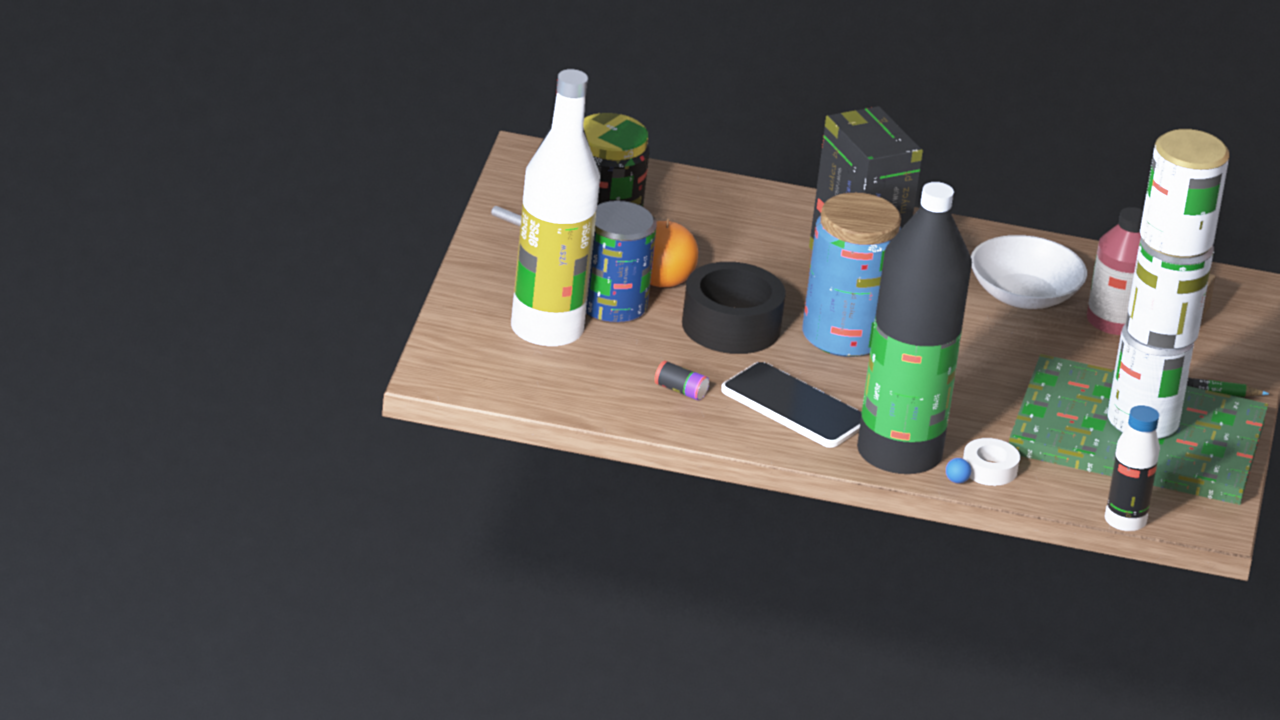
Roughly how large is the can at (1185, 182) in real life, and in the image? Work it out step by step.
Actual size ≈ 12.8 cm
Opposite edges: (1173, 256), (1195, 130)
Apparent size = √((1195 − 1173)² + (256 − 130)²) = 128 px
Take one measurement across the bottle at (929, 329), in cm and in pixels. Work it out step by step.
Actual size ≈ 8.6 cm
Opposite edges: (875, 322), (960, 334)
Apparent size = √((960 − 875)² + (334 − 322)²) = 86 px
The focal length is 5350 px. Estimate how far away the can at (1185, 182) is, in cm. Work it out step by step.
Depth = focal length × actual size / apparent size = 5350 × 12.8 / 128 = 535.0 cm
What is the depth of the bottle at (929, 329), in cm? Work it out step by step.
Depth = focal length × actual size / apparent size = 5350 × 8.6 / 86 = 535.0 cm
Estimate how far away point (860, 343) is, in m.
5.571
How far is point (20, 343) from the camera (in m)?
6.596
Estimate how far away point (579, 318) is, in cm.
555.0
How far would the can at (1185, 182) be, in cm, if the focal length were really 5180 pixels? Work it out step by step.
Depth = focal length × actual size / apparent size = 5180 × 12.8 / 128 = 518.0 cm
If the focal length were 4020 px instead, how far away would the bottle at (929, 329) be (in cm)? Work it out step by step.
Depth = focal length × actual size / apparent size = 4020 × 8.6 / 86 = 402.0 cm
